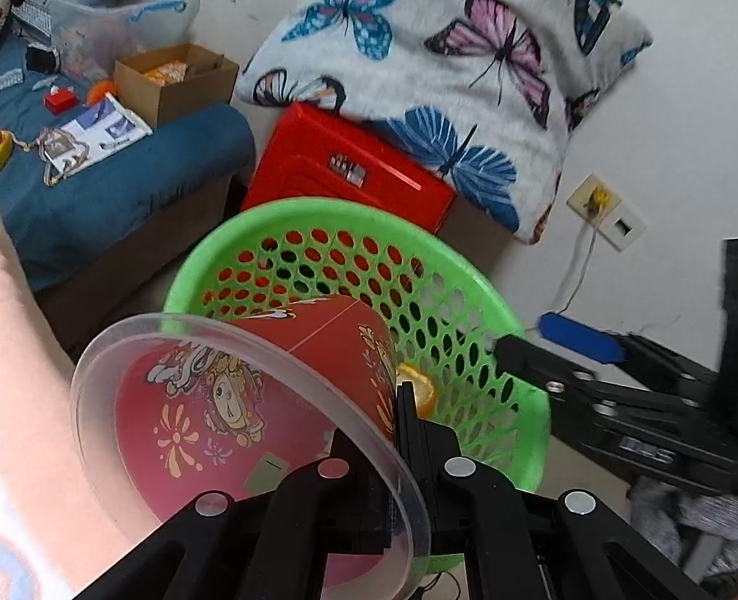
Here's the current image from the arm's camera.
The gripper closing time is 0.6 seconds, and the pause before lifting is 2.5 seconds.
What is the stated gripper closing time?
The gripper closing time is 0.6 seconds.
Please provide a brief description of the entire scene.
A black gripper holds a translucent plastic container with a red, cartoon-decorated surface over a green perforated basket. Behind the basket are a red object and fabric with a butterfly print, while a blue upholstered surface at the upper left holds a cardboard box and assorted items. A wall outlet with a plug is visible on the right.
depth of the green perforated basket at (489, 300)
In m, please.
0.317 metres
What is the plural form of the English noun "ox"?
Oxen
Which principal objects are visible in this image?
Decorated container, green basket, butterfly-print fabric, cardboard box, wall outlet
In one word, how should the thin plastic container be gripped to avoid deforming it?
Gently
